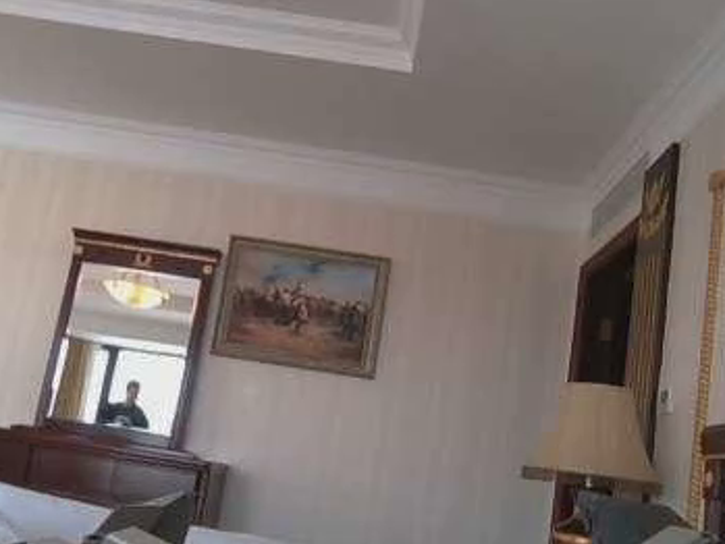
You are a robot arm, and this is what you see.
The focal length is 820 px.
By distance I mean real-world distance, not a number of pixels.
need distance pixel <59, 399> to pixel <92, 343>
about 0.31 m
Is pixel <676, 136> nearer to the point the photo was taken from than pixel <59, 399>?
yes
Determine whether pixel <194, 461> or pixel <323, 160> is closer to the camera.
pixel <194, 461>
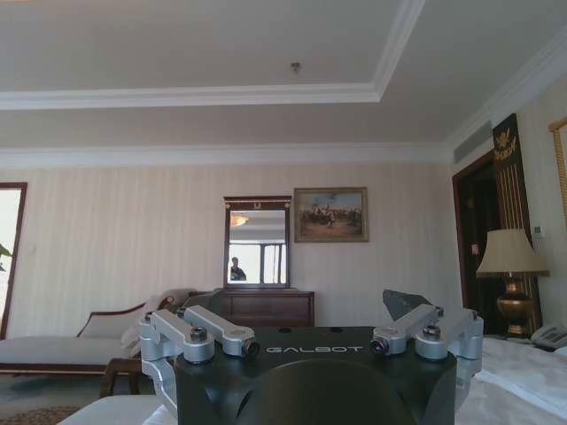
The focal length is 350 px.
need distance pixel <313, 97> to pixel <162, 219>
about 2.14 m
Is pixel <388, 57> nearer to the point the photo was taken from than pixel <313, 97>?
yes
Determine whether pixel <534, 140> or pixel <434, 173> is closer to the camera.
pixel <534, 140>
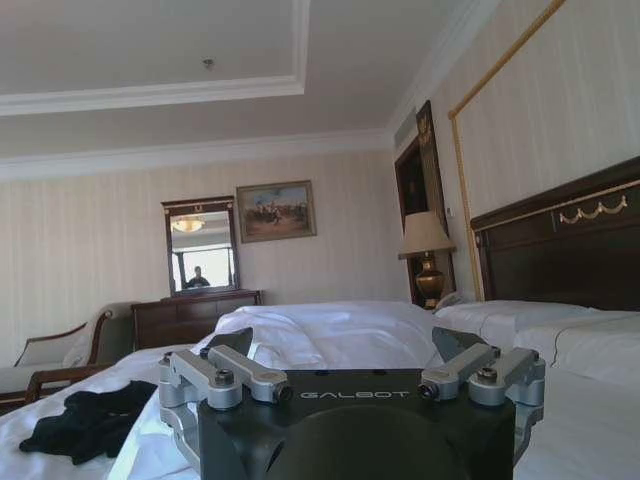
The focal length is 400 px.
need distance pixel <535, 168> to pixel <454, 172>
about 0.96 m
Is pixel <72, 173> nearer to the point the photo was taken from than pixel <535, 168>?
no
Determine whether pixel <486, 176> or pixel <44, 364> is closer to the camera.
pixel <486, 176>
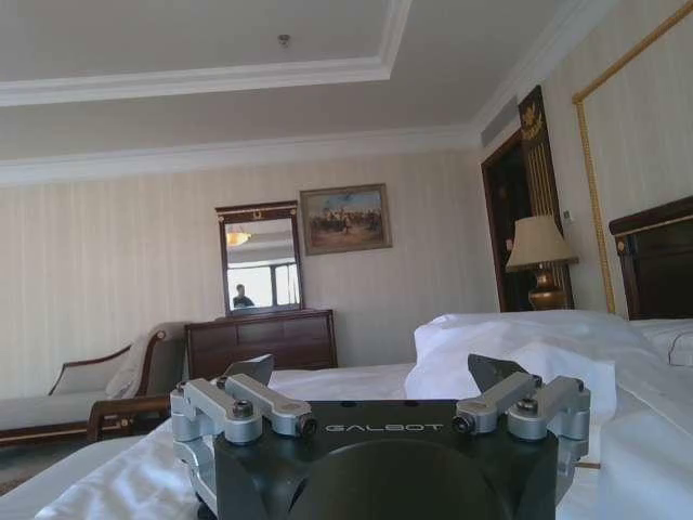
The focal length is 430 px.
need distance pixel <435, 191> to pixel <302, 18>
about 2.05 m
Is pixel <302, 18> nearer to the point the photo was taken from than pixel <435, 191>?
yes
Determine whether pixel <74, 374> or pixel <642, 44> is closer to the camera.
pixel <642, 44>
